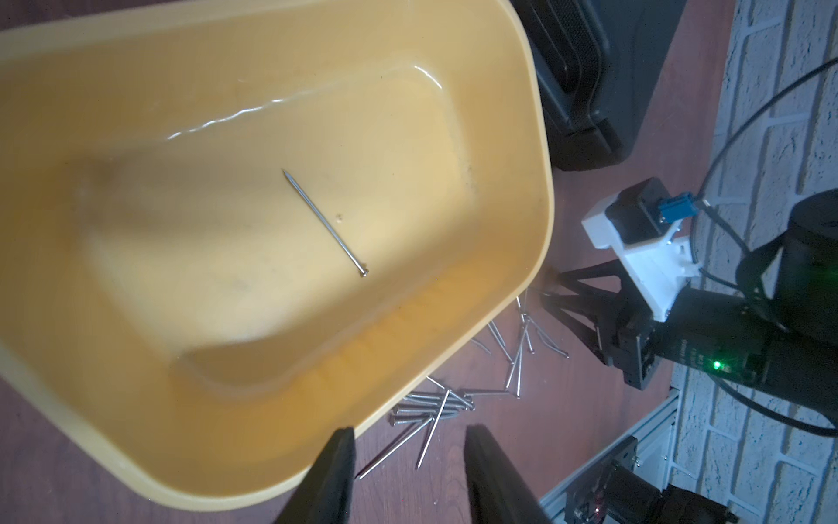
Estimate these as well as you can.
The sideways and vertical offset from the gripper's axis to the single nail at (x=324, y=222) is 0.054 m left and 0.031 m up.
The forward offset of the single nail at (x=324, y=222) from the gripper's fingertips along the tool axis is 0.111 m.
